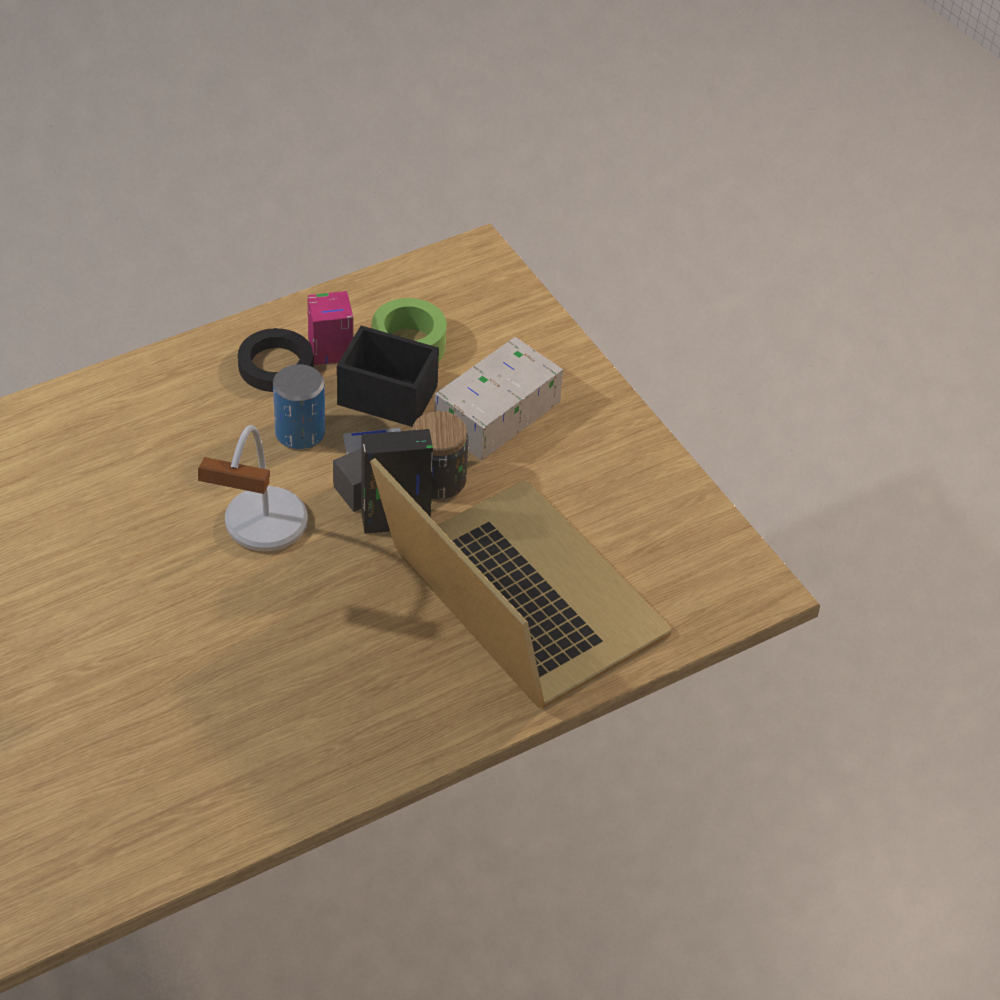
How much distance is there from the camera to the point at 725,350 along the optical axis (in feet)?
15.710

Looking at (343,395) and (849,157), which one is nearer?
(343,395)

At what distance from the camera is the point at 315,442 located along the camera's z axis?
3289 mm

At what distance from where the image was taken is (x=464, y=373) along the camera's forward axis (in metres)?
3.315

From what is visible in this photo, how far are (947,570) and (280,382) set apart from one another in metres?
1.703

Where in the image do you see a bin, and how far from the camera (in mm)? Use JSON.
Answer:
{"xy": [387, 376], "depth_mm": 3398}

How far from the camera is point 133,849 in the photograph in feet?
9.253

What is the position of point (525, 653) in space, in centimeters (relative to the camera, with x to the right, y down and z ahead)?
(3.3, 19.8, 288.7)

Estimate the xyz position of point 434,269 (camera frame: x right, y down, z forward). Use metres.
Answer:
(-0.104, -0.367, 3.568)

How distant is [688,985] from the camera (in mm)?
3759

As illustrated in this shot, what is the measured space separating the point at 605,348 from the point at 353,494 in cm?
167.6

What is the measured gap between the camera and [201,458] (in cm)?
327.2

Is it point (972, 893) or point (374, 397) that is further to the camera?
point (972, 893)

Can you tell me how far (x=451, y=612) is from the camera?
3101 millimetres

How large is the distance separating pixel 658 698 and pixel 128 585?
1351 millimetres

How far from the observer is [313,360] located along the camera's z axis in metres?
3.410

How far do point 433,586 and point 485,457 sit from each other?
0.276 m

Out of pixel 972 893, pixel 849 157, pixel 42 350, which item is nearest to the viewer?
pixel 972 893

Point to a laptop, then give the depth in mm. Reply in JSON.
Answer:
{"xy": [534, 577], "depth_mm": 3133}
